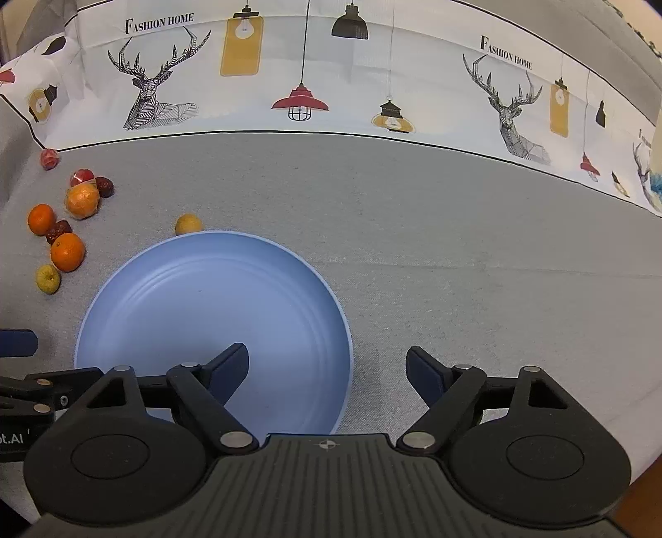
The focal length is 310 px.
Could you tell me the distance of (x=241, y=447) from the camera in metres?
0.055

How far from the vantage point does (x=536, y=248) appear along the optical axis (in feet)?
1.017

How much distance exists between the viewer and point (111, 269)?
23.5 centimetres

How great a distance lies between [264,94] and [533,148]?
48.1 centimetres

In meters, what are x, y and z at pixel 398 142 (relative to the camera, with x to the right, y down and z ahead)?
(0.094, -0.184, 0.387)

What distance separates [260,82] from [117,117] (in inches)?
9.54

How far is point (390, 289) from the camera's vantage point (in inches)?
10.14

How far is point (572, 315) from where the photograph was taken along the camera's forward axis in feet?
0.857

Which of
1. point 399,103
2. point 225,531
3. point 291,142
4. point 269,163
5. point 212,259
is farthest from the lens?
point 399,103

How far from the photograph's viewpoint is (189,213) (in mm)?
281

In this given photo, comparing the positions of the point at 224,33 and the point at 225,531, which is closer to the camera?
the point at 225,531

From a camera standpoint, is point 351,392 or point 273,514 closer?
point 273,514

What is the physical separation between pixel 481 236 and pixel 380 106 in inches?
10.24

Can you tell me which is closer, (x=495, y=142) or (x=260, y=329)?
(x=260, y=329)

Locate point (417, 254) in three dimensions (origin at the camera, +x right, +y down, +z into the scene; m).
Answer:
(0.083, -0.022, 0.283)

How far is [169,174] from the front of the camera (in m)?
0.311

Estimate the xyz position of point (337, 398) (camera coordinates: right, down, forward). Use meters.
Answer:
(0.005, 0.075, 0.184)

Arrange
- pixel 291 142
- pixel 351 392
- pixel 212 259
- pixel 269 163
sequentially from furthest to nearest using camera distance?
pixel 291 142
pixel 269 163
pixel 212 259
pixel 351 392

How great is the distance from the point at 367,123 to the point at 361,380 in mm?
353

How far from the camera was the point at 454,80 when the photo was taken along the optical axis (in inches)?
16.37

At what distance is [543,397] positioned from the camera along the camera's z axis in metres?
0.072

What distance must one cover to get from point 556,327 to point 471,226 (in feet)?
0.476

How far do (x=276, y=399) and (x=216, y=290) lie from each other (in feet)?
0.318
